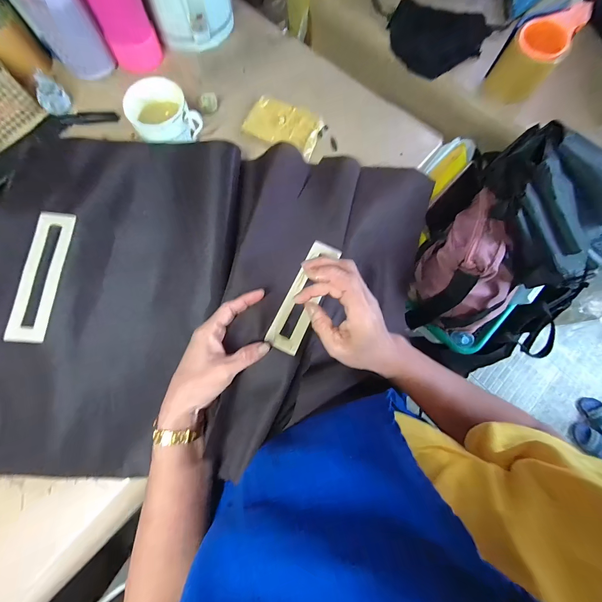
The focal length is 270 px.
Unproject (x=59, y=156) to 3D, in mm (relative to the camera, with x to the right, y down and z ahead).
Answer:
(-362, -217, 409)

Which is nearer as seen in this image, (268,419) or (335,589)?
(335,589)

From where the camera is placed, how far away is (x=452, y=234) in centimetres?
45.5

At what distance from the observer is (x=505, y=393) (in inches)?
47.36

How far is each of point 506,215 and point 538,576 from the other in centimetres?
45.1

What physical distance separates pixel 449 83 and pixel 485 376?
3.691ft

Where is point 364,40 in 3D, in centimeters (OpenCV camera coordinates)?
(13.2, -54.1, 56.7)

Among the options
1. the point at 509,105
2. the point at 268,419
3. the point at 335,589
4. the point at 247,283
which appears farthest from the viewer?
the point at 509,105

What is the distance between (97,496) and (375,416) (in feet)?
1.16

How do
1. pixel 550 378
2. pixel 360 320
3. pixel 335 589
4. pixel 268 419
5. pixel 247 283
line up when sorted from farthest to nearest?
pixel 550 378
pixel 247 283
pixel 268 419
pixel 360 320
pixel 335 589

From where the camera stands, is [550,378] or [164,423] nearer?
[164,423]

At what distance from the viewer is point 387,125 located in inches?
19.47

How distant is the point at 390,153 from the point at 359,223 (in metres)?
0.20

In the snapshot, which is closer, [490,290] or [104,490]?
[104,490]

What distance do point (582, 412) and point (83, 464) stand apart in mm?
1753

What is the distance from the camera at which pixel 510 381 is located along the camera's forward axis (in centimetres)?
121.7

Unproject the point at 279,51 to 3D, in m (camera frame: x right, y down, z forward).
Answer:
(-0.040, -0.459, 0.502)

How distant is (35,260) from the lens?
1.098 ft

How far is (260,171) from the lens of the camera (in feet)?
1.36

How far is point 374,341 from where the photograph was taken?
280mm

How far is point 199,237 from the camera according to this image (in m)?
0.38

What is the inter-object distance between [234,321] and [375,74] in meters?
0.62

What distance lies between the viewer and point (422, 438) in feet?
0.80
